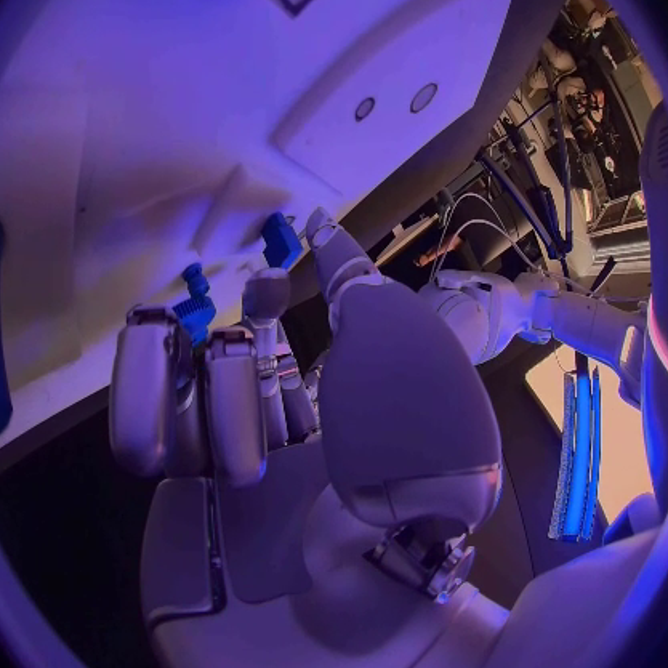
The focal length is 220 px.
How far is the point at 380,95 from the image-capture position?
79mm

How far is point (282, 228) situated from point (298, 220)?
0.118 ft

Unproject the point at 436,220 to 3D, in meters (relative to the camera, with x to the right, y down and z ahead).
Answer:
(0.732, -0.632, 1.343)

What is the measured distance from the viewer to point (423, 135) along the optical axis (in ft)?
0.487

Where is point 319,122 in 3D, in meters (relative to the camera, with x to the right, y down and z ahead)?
(-0.006, -0.075, 0.077)

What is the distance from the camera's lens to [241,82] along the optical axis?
0.154 ft

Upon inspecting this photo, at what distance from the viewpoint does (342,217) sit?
221 mm

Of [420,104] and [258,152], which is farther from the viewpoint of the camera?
[420,104]

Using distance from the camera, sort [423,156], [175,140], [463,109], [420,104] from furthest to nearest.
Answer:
[423,156] → [463,109] → [420,104] → [175,140]

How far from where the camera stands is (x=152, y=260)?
83 mm

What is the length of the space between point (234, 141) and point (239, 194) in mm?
24

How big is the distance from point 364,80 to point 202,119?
6.7 cm

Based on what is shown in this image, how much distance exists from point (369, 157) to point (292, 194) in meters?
0.062

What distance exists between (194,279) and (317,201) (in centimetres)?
9.8

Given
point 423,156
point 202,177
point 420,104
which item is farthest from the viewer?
point 423,156

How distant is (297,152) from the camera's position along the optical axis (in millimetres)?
86

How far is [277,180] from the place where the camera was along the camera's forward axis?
101 mm

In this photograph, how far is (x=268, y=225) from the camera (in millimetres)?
122

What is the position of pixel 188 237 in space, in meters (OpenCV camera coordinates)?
(-0.076, -0.040, 0.092)

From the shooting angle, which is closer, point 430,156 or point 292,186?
point 292,186

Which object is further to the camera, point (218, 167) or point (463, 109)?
point (463, 109)

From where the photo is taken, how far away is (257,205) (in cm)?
10.4

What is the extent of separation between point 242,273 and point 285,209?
7.8cm
